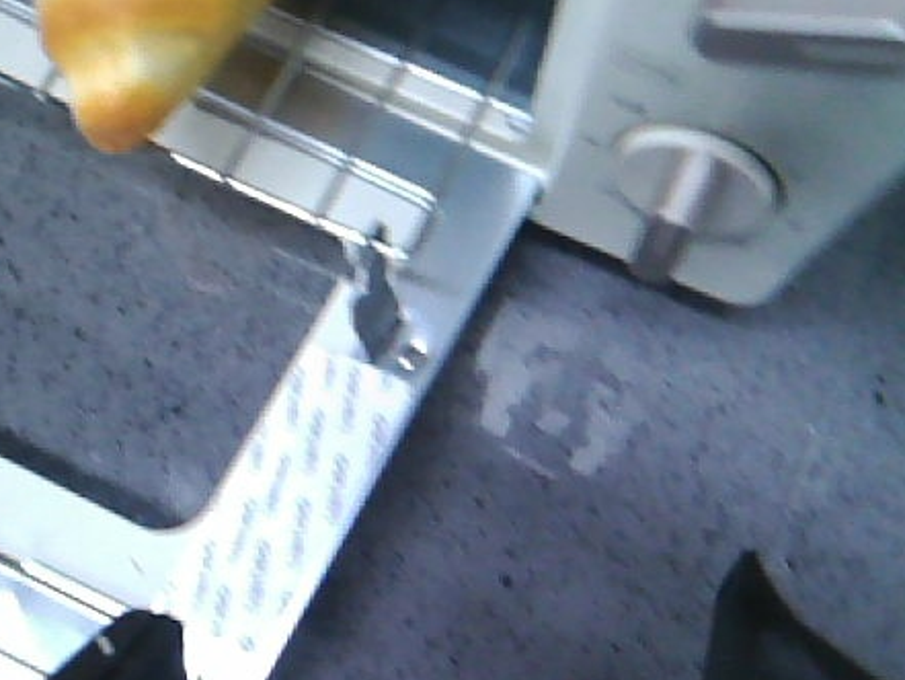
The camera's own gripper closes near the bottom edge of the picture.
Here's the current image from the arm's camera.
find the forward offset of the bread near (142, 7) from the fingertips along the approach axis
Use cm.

11.2 centimeters

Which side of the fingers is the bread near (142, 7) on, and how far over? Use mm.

left 57 millimeters

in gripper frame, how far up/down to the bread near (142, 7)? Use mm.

up 73 millimeters

